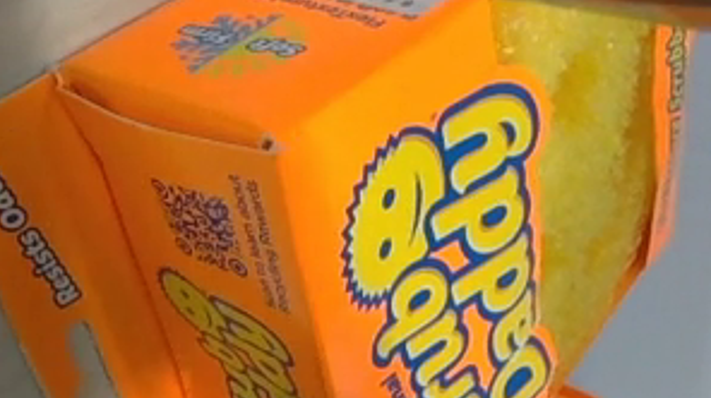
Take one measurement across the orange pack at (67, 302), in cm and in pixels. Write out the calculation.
Physical span ≈ 2.0 cm
Edges: (15, 328), (136, 269)
Span in pixels = sqrt((136 - 15)^2 + (328 - 269)^2) = 135 px
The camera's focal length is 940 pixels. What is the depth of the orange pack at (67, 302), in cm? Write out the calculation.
Depth = focal length * physical span / span in pixels = 940 * 2.0 / 135 = 13.9 cm
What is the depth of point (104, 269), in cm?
14.2
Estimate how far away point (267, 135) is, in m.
0.108
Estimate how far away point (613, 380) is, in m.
0.514
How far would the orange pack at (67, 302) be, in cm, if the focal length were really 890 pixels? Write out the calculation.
Depth = focal length * physical span / span in pixels = 890 * 2.0 / 135 = 13.2 cm
